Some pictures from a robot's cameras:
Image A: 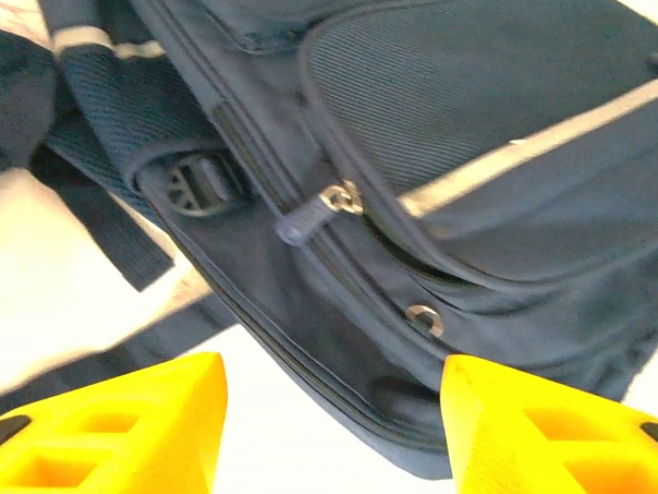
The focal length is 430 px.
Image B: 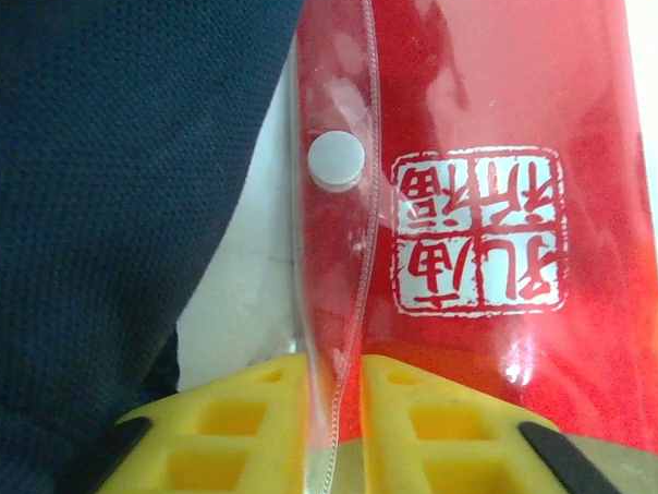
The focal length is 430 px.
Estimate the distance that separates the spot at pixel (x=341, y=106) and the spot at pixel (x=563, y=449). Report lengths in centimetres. 8.2
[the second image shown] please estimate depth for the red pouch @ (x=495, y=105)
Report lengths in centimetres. 10.2
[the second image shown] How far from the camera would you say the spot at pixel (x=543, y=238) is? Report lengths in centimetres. 9.8
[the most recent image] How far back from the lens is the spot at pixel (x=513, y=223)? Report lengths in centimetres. 9.8
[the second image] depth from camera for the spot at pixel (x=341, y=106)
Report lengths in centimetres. 10.3
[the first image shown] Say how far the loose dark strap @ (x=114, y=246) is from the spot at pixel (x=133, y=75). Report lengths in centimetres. 9.1
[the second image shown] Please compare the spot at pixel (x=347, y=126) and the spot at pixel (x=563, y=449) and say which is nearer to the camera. spot at pixel (x=563, y=449)
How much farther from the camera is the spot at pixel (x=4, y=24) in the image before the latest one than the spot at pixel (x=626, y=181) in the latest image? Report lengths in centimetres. 13.4
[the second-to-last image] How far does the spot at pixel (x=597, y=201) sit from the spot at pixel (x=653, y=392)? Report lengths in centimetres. 29.2
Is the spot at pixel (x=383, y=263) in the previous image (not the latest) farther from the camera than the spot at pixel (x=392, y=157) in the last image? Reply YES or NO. YES
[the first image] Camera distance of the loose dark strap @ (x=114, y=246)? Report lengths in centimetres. 23.4
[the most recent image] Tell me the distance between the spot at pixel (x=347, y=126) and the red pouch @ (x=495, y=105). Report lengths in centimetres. 3.6
